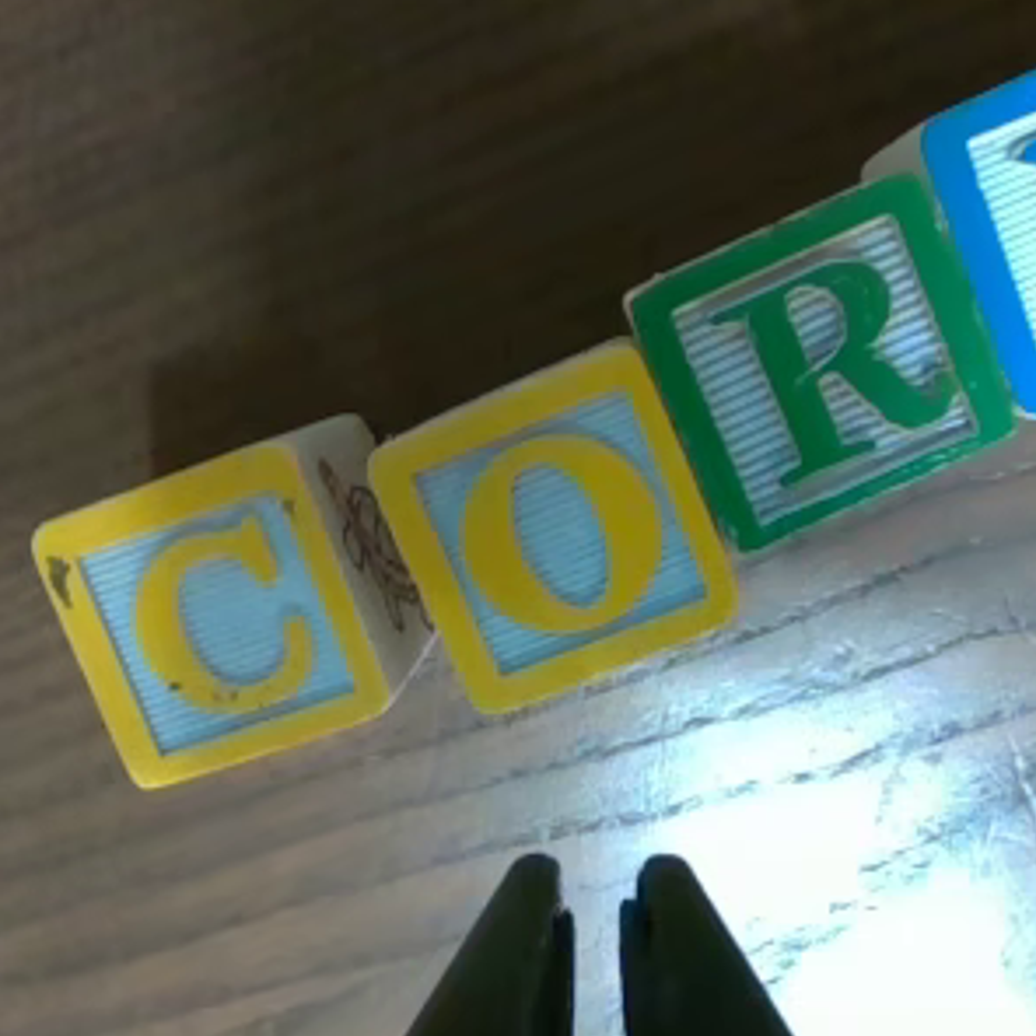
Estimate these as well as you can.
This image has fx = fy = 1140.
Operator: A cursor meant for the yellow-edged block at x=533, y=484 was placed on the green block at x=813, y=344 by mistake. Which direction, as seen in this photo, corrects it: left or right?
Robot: Left.
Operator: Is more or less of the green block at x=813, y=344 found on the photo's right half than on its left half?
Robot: More.
